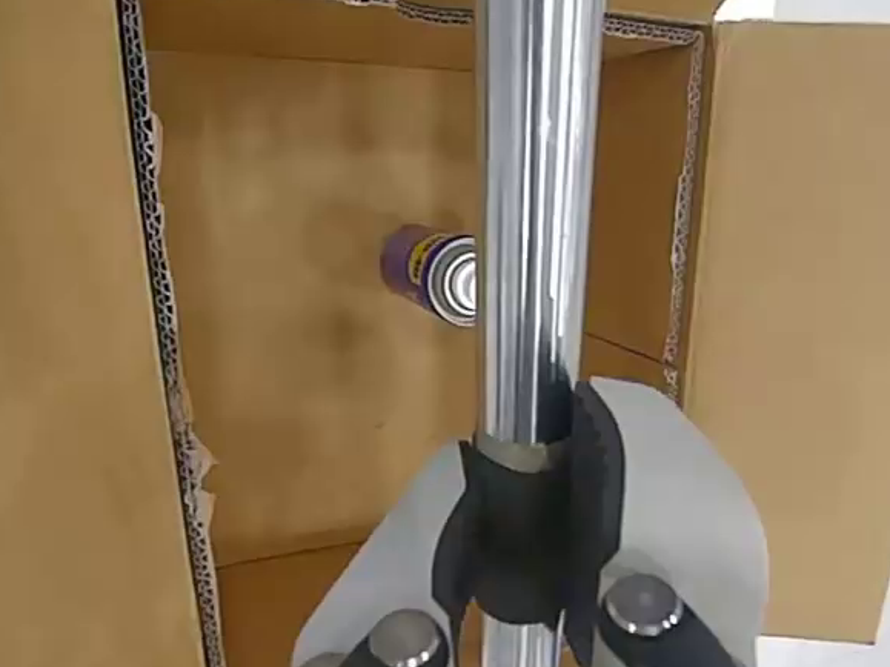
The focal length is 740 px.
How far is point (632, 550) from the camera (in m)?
0.097
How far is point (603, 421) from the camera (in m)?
0.114
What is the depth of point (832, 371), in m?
0.359
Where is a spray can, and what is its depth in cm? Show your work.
Location: (429, 268)
Opposite edges: (424, 307), (439, 230)
Size in pixels = sqrt((439 - 424)**2 + (307 - 230)**2) = 78 px
Actual size ~ 4.1 cm
Distance from the camera = focal length * actual size / size in pixels = 740 * 4.1 / 78 = 38.9 cm
